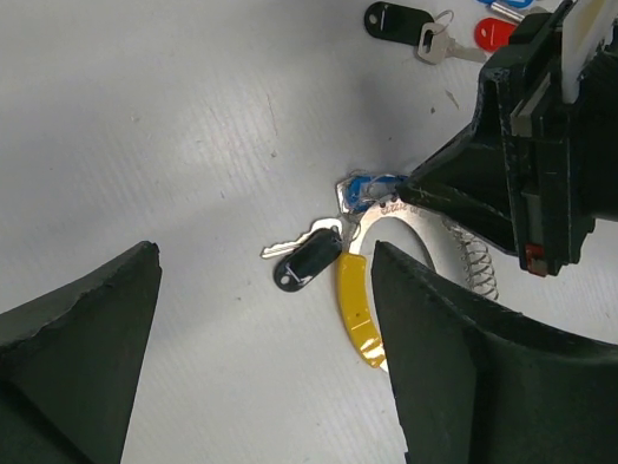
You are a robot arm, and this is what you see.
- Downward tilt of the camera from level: 69°
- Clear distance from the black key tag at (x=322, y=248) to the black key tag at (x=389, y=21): 4.8 in
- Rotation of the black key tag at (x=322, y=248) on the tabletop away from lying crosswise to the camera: 38°
